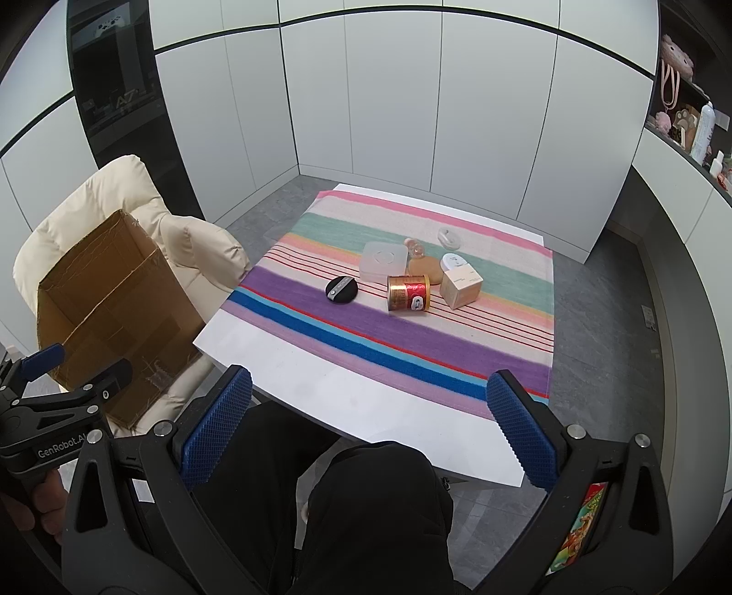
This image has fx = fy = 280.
<question>Need depth of the spot at <229, 121> from the camera. (in cm)</question>
<answer>111.6</answer>
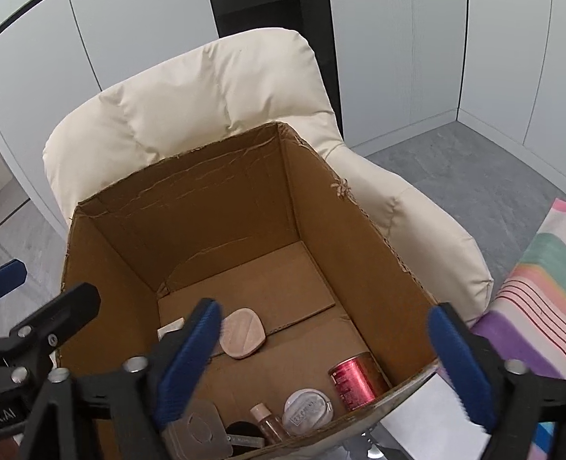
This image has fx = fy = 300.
<question>Need depth of the spot at <461, 73> from the camera. (in cm)</question>
<answer>116.2</answer>
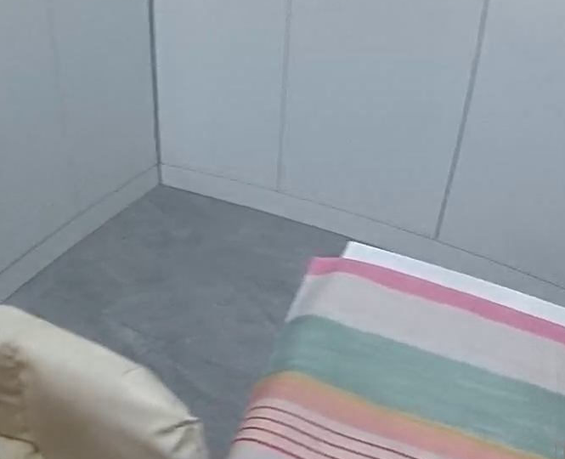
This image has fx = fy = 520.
<question>Need depth of the spot at <373, 81> from the camera. (in cm)</question>
<answer>126.8</answer>
